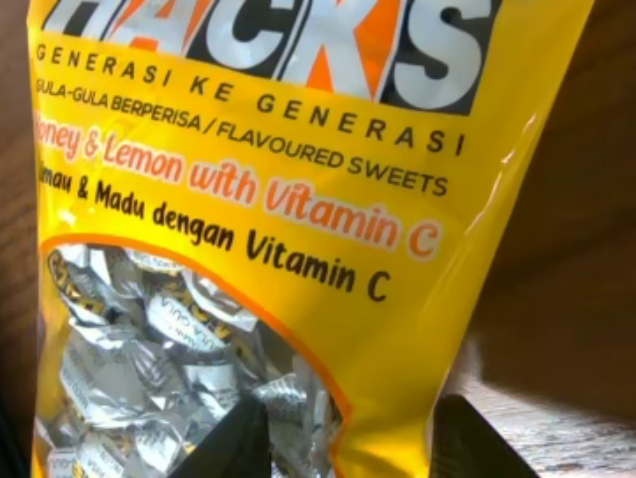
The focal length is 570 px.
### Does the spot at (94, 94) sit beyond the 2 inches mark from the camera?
Yes

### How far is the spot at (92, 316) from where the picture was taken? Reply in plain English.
Roughly 4.3 inches.

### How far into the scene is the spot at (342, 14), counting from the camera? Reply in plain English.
It's about 3.3 inches away.

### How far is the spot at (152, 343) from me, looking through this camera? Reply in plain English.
About 4.0 inches.

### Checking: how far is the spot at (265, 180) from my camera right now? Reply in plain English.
The depth is 3.4 inches.

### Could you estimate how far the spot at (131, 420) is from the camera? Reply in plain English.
Somewhere near 4.3 inches.

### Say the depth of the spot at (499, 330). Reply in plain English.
I'd estimate 3.9 inches.

